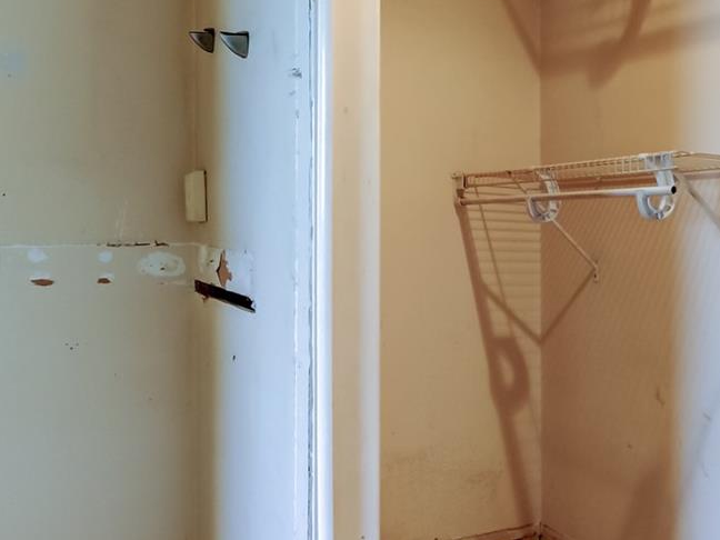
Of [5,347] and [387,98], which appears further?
[387,98]

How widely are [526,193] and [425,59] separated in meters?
0.51

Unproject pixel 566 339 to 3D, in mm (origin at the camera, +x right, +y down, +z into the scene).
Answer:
(646, 208, 2386)

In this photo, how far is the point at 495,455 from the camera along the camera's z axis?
2.48 meters

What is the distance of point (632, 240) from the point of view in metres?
2.09

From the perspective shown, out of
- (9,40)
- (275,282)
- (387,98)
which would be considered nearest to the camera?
(275,282)

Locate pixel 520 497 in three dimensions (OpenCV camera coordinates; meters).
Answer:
(0.52, 0.71, 2.51)

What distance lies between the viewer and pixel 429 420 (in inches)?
94.0

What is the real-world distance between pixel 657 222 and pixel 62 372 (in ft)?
5.08

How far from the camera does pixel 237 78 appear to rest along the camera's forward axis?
163cm

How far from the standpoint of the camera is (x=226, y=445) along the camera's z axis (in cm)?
181

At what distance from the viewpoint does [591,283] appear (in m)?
2.27

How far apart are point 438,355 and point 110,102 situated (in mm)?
1169

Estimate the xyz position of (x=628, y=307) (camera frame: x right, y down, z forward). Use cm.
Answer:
(75, 10, 213)

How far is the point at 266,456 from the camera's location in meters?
1.51

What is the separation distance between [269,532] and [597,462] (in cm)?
116

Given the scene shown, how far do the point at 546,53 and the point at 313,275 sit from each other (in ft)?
4.94

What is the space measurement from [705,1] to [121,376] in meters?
1.72

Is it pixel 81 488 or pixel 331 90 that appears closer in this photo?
pixel 331 90

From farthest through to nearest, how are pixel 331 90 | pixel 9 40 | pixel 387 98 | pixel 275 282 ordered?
pixel 387 98 → pixel 9 40 → pixel 275 282 → pixel 331 90

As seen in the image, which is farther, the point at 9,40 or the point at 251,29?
the point at 9,40

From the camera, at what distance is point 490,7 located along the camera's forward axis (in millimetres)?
2350

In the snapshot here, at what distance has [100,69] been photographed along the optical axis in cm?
194
